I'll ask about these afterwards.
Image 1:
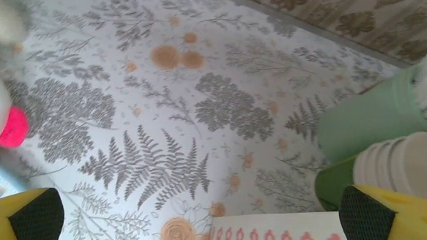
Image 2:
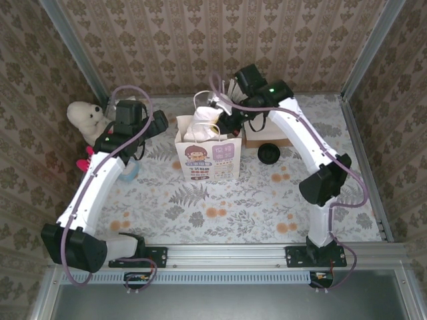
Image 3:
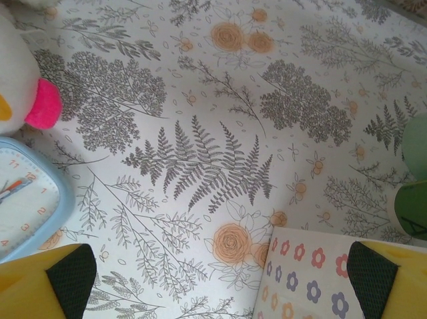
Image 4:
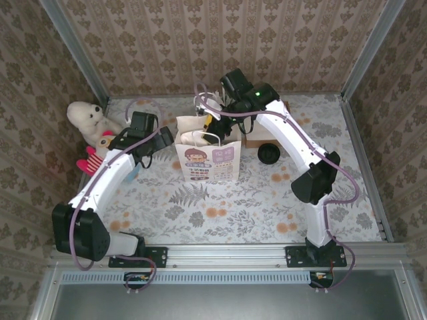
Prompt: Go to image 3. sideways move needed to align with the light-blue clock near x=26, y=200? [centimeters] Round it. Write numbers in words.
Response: Left: fifteen centimetres

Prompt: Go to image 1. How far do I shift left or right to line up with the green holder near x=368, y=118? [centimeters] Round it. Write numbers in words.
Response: Right: twenty-one centimetres

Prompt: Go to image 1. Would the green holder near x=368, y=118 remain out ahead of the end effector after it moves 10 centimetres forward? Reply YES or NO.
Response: YES

